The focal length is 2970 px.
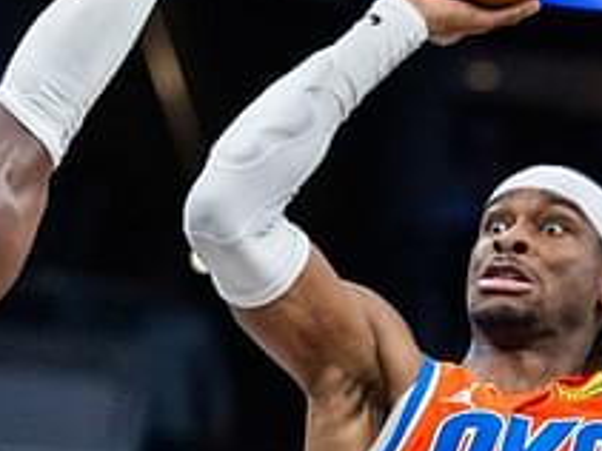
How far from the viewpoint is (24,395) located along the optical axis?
51.7 ft

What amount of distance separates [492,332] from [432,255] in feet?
36.1

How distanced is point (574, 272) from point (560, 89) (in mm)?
14675

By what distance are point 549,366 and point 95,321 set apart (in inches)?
424

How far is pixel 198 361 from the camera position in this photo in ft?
52.4

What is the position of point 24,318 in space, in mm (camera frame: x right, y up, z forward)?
(-1505, -504, 16130)

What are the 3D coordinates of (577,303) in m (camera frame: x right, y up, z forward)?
(0.51, -0.15, 5.54)

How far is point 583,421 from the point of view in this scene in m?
5.34

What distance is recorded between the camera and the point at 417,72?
18202 mm

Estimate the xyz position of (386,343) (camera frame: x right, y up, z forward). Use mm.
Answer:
(155, -215, 5402)

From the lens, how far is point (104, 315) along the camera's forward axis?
16259mm

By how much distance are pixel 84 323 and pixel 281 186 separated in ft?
36.1

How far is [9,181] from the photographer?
15.3 ft

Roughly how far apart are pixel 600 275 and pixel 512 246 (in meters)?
0.19

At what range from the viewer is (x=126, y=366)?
626 inches

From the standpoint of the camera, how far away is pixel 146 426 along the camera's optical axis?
1565cm

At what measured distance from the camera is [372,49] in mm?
5408
